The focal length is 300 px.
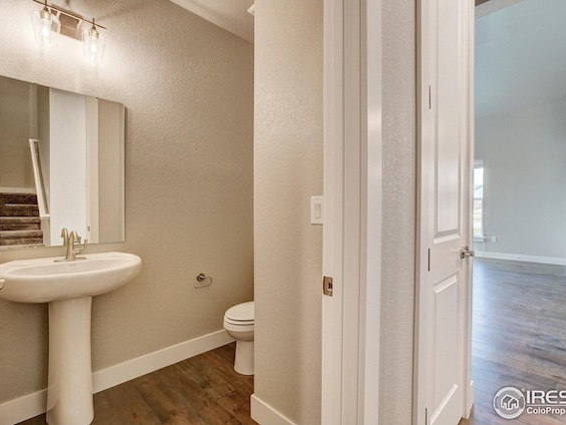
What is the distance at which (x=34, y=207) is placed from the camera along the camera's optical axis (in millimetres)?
1745

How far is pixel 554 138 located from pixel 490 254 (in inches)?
104

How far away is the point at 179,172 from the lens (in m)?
2.33

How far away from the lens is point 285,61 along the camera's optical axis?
4.66ft

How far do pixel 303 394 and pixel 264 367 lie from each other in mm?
277

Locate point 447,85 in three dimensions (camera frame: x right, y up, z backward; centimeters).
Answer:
(76, 59, -133)

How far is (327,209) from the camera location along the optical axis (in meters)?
0.88

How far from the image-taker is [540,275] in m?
4.62

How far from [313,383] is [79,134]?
6.52 ft

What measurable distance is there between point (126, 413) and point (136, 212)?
1.21 metres

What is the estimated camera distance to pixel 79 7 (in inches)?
73.8

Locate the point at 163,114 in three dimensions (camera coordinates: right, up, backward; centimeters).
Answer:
(-88, 73, -224)

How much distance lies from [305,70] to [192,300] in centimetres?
191

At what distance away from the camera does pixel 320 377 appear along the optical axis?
127cm

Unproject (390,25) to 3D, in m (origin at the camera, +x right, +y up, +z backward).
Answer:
(0.35, 0.61, -0.96)

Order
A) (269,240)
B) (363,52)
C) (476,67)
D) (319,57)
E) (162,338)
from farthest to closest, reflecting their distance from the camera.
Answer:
1. (476,67)
2. (162,338)
3. (269,240)
4. (319,57)
5. (363,52)

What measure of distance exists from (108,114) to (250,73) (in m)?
1.31

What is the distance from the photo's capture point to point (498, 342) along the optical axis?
2.42 meters

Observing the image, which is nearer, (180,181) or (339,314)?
(339,314)

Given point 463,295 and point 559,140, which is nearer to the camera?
point 463,295

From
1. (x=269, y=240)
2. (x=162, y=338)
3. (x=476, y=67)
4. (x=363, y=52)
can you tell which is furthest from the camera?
(x=476, y=67)

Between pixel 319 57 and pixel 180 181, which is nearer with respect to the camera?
pixel 319 57

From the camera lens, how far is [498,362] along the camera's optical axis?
2109 millimetres
